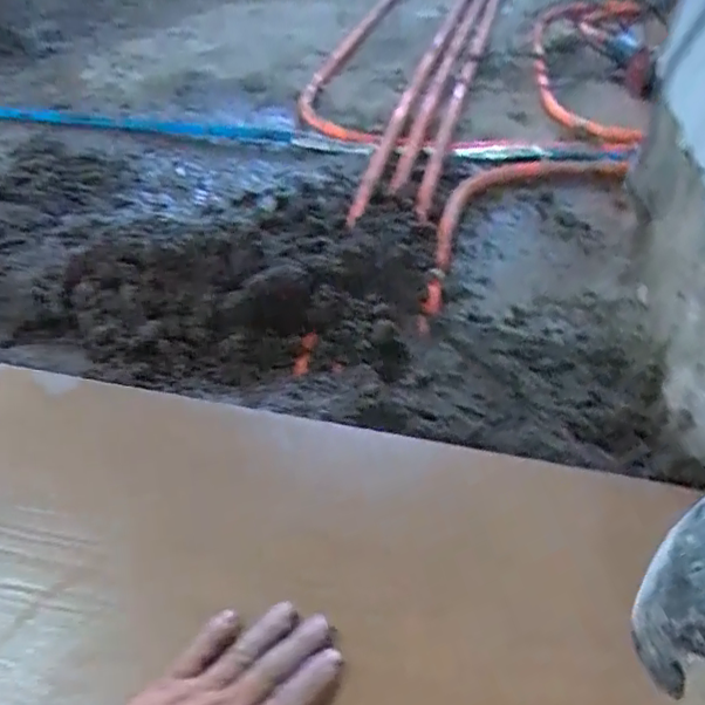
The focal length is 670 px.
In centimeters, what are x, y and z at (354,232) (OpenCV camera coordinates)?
(0.2, -15.7, 87.1)

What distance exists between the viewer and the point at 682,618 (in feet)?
1.017

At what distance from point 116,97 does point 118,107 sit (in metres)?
0.016

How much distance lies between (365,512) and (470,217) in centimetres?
55.3

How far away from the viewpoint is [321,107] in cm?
135.4

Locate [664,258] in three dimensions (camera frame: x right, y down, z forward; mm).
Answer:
(304, -92, 651)

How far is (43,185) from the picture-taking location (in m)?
0.966

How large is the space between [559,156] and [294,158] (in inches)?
16.88

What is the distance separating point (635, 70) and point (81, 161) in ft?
3.100

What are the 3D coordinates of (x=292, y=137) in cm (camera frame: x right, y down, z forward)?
(-9.8, -35.0, 108.9)

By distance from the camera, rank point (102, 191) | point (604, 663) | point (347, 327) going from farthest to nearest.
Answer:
point (102, 191)
point (347, 327)
point (604, 663)

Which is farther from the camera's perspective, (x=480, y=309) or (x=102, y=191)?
(x=102, y=191)

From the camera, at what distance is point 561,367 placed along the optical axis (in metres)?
0.714

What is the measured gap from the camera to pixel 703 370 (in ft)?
1.675

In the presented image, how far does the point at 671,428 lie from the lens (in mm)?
554

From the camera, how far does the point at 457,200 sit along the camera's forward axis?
3.150 ft

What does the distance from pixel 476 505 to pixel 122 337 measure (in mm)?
400

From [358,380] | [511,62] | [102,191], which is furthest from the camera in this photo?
[511,62]

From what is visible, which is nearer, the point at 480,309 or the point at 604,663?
the point at 604,663

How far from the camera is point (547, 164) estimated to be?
1048mm

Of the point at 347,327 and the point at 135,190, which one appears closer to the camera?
the point at 347,327

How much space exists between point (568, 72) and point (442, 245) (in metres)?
0.695

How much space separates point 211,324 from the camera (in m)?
0.722
